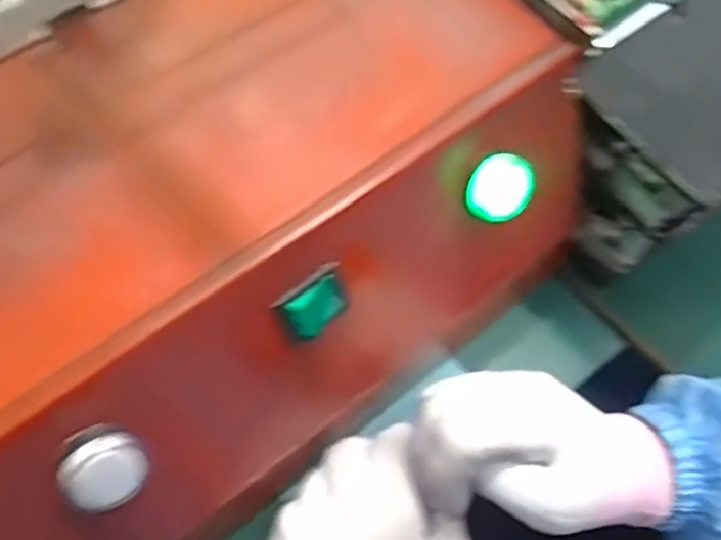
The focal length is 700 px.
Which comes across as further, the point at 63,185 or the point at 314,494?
the point at 314,494

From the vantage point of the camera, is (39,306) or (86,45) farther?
(86,45)

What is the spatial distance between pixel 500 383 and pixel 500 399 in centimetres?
1.3

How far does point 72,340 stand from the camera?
0.841 ft

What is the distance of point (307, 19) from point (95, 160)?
11.3cm

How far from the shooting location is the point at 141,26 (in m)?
0.326

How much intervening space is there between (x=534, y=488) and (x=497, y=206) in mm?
129

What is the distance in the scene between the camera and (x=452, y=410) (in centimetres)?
31.7

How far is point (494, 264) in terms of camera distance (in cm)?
37.3

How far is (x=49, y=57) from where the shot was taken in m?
0.310

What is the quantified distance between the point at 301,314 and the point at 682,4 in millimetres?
258

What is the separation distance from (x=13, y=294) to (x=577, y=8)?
280mm

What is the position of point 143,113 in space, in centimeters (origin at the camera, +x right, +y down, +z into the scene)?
(-8.8, -6.3, 29.9)

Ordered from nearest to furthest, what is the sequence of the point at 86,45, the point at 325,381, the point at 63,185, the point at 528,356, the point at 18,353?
the point at 18,353
the point at 63,185
the point at 86,45
the point at 325,381
the point at 528,356

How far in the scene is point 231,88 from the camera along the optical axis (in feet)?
1.019

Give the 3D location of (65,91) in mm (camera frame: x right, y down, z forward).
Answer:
(-120, -72, 301)

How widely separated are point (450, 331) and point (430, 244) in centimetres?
6.4

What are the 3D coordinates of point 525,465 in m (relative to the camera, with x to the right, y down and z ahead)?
(0.075, 0.090, 0.310)

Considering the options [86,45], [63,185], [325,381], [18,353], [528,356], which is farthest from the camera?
[528,356]

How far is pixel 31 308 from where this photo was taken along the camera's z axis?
0.261 m

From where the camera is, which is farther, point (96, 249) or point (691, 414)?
point (691, 414)

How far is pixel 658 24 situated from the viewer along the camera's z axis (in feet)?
1.191

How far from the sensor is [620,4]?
0.351 meters
